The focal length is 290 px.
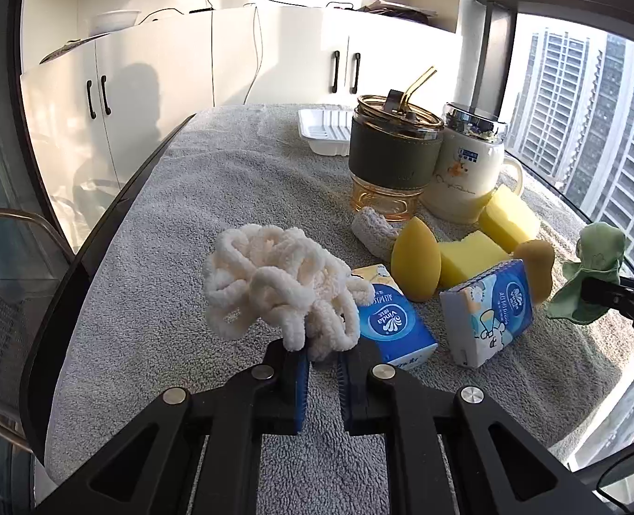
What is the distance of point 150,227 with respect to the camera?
0.26 m

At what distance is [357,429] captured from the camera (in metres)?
0.07

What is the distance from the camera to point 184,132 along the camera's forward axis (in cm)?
48.2

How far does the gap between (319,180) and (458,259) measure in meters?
0.19

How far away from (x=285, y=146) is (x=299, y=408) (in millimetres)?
412

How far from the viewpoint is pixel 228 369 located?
0.516ft

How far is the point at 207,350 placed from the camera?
16.7 centimetres

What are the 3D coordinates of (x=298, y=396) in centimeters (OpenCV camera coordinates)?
(-0.5, 3.9, 7.4)

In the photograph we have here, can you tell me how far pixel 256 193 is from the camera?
311 mm

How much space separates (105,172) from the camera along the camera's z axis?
2.472 ft

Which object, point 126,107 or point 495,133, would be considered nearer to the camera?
point 495,133

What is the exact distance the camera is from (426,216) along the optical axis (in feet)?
0.95

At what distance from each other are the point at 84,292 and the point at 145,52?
75.3cm

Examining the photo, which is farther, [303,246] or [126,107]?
[126,107]

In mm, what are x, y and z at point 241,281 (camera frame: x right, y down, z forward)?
(-24, 8, 90)

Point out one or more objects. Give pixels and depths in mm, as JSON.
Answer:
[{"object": "white lidded mug", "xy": [467, 169], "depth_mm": 247}, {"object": "orange sponge", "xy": [538, 269], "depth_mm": 158}, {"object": "grey towel", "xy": [193, 206], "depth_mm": 285}, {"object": "yellow egg-shaped sponge", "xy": [416, 264], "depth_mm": 196}, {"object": "white plastic tray", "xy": [323, 130], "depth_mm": 492}, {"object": "cream chenille scrunchie", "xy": [272, 285], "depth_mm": 86}]

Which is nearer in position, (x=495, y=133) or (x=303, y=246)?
(x=303, y=246)

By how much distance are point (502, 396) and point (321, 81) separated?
0.83 meters
